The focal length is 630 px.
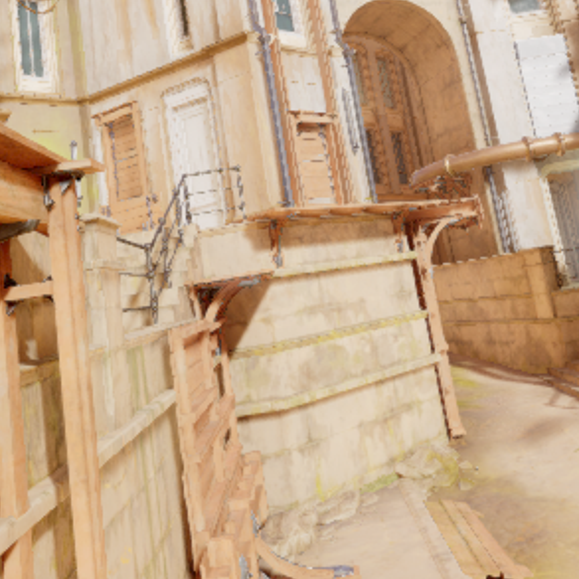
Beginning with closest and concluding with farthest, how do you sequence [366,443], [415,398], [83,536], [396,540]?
[83,536], [396,540], [366,443], [415,398]

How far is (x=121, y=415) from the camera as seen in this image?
539cm

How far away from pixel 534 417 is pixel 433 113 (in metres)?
10.6

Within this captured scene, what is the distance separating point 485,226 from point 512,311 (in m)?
2.73

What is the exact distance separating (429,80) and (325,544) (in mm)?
15246

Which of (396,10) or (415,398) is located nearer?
(415,398)

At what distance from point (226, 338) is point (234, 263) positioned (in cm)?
130

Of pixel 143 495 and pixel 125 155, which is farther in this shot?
pixel 125 155

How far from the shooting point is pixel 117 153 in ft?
54.6

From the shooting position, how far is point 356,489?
12.1 metres

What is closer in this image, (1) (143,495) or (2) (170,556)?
(1) (143,495)

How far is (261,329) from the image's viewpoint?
11320 millimetres

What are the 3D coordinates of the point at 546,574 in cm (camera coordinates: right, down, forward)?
(343, 367, 920)

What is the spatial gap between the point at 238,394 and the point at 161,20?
9995 mm

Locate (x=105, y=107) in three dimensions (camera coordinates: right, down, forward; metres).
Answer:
(-4.95, -4.94, 16.50)

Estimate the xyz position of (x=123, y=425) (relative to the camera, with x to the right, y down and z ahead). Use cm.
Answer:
(-133, 104, 539)

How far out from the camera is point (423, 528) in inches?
399

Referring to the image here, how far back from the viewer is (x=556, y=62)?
1833cm

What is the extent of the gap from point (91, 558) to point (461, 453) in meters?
11.0

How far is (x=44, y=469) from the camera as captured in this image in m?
3.98

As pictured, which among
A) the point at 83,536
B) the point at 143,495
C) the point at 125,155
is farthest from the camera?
the point at 125,155

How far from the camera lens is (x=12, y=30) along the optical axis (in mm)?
16235

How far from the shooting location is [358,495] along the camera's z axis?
38.7 feet
